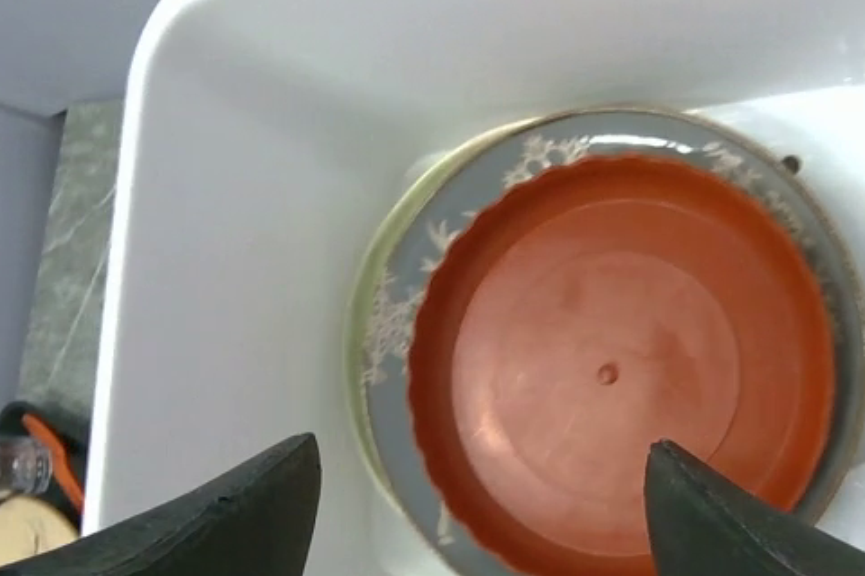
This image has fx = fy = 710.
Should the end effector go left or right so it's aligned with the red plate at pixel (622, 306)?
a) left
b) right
b) right

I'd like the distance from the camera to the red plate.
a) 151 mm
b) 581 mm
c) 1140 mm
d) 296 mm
d) 296 mm

